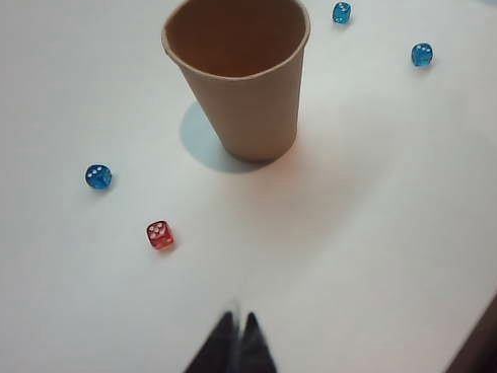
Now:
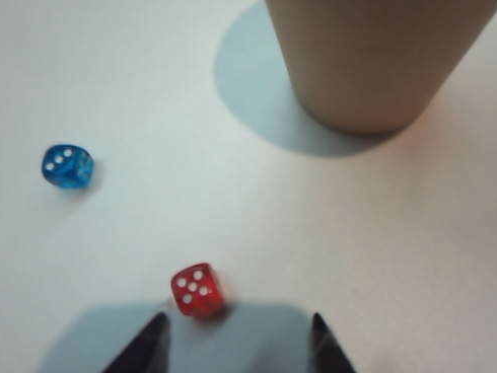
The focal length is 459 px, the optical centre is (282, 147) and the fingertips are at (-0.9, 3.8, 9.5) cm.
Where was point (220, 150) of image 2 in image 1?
[181, 171]
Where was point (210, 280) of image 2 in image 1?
[165, 228]
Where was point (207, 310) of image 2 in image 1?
[163, 242]
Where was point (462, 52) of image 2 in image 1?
[295, 111]
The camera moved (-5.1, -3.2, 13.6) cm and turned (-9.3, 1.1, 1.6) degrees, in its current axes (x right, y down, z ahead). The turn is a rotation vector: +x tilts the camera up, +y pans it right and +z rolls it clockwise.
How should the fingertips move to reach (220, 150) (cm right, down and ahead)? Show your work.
In image 1: (181, 171)
Lens distortion: small
Without the rotation = (181, 171) rotated by (9.3, -1.1, -1.6) degrees = (171, 99)
Shift in y = 99 - 150 = -51 px
Pixels from centre = 99 - 147 = -48 px
Depth = (focal length · move down - pixels from centre · move ahead) / shift = (459 · (-3.2) - (-48) · 13.6) / (-51) = (-1468.8 - (-652.8)) / (-51) = -816 / (-51) = 16.0 cm
Right of the camera = (x - centre x) · depth / focal length = (220 - 282) · 16.0 / 459 = -2.2 cm
Down from the camera = (y - centre y) · depth / focal length = (150 - 147) · 16.0 / 459 = 0.1 cm
From the fingertips = (right, down, depth) - fingertips = (-2.2, 0.1, 16.0) - (-0.9, 3.8, 9.5) = (-1.3, -3.7, 6.5) cm
If I closed now, would that point be between the fingertips? no
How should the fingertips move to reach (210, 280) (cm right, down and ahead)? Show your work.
In image 1: (165, 228)
Lens distortion: small
Without the rotation = (165, 228) rotated by (9.3, -1.1, -1.6) degrees = (159, 156)
Shift in y = 156 - 280 = -124 px
Pixels from centre = 156 - 147 = 9 px
Depth = (focal length · move down - pixels from centre · move ahead) / shift = (459 · (-3.2) - 9 · 13.6) / (-124) = (-1468.8 - 122.4) / (-124) = -1591.2 / (-124) = 12.8 cm
Right of the camera = (x - centre x) · depth / focal length = (210 - 282) · 12.8 / 459 = -2.0 cm
Down from the camera = (y - centre y) · depth / focal length = (280 - 147) · 12.8 / 459 = 3.7 cm
From the fingertips = (right, down, depth) - fingertips = (-2.0, 3.7, 12.8) - (-0.9, 3.8, 9.5) = (-1.1, -0.1, 3.3) cm
If I closed now, would that point be between the fingertips? no
